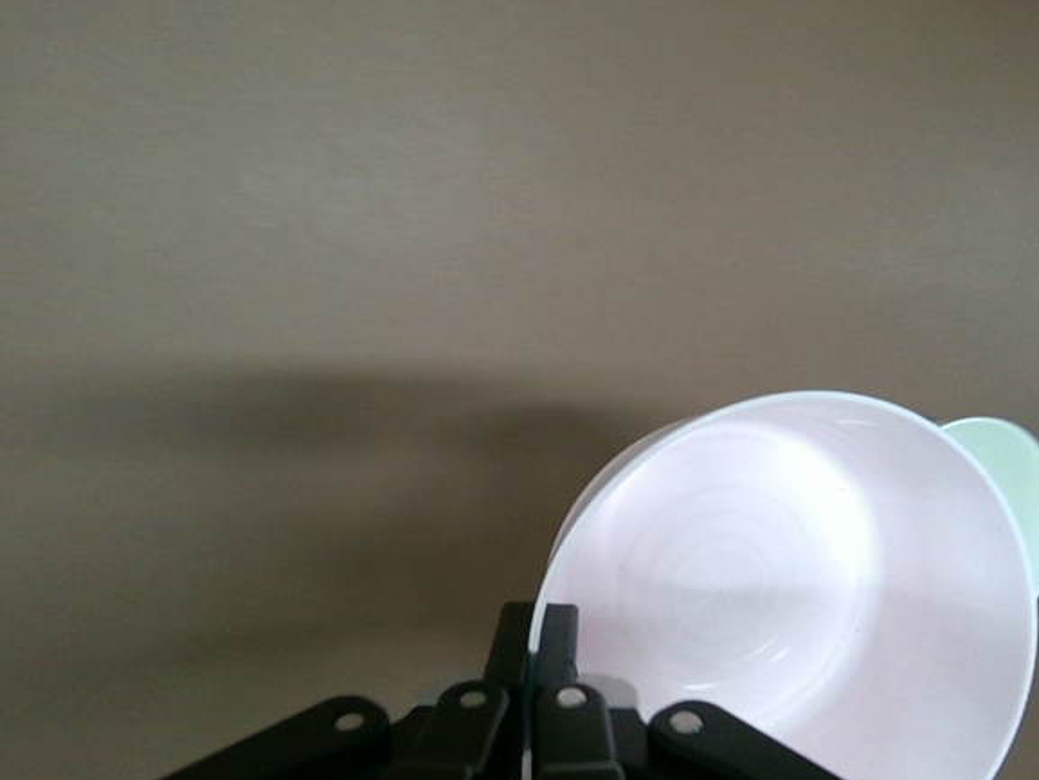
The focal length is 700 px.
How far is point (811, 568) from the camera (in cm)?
19.9
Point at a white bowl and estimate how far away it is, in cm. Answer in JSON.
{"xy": [795, 561], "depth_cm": 19.8}
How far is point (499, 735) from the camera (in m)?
0.112
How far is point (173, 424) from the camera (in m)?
0.256
